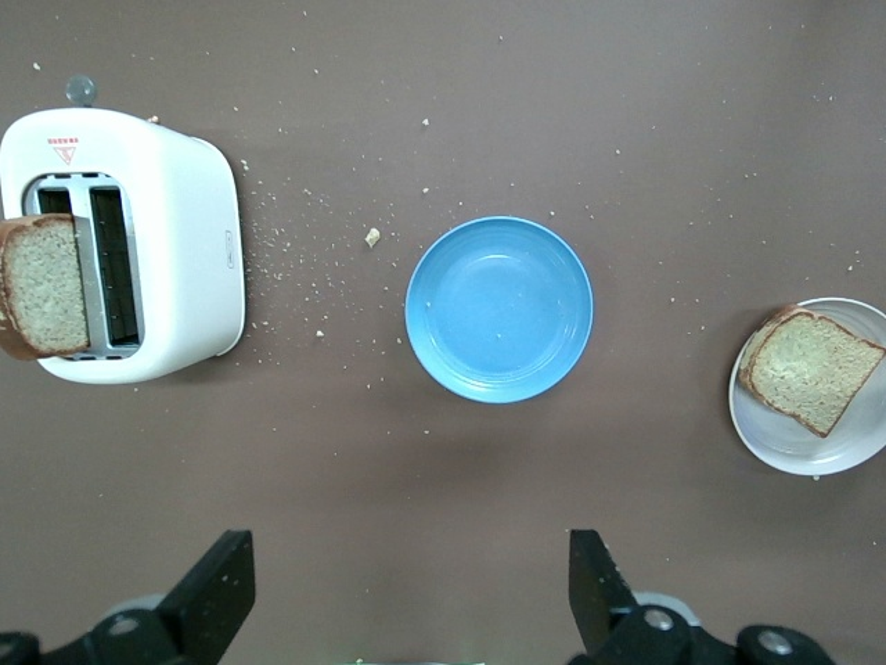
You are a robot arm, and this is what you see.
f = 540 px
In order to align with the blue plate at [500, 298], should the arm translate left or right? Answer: Right.
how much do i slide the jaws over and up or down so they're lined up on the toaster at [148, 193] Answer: Left: 227 mm / up: 154 mm.
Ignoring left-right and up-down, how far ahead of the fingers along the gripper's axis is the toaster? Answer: ~272 mm.
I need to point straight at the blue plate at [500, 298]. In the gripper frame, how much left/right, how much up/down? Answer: Right: 67 mm / up: 68 mm.
